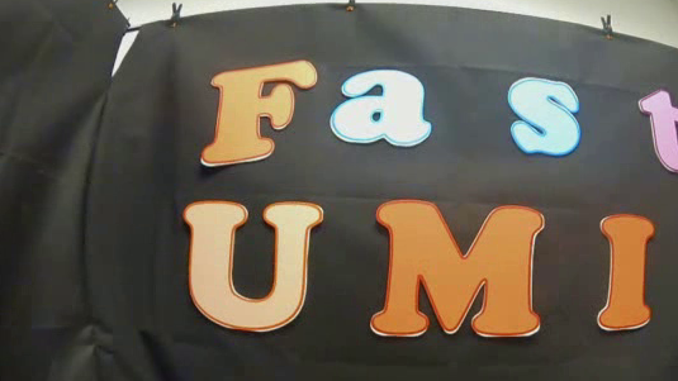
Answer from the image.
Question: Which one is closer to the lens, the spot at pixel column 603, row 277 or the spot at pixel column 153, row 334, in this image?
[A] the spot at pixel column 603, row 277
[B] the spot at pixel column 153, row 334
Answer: A

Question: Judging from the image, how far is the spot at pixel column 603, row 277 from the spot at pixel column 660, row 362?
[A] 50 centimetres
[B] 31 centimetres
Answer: B

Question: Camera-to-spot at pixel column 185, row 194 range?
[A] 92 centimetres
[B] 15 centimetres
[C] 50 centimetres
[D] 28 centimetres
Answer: A

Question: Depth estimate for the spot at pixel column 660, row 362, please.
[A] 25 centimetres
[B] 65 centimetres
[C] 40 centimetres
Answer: B

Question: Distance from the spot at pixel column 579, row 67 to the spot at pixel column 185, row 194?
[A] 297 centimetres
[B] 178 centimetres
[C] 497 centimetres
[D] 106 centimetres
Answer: D

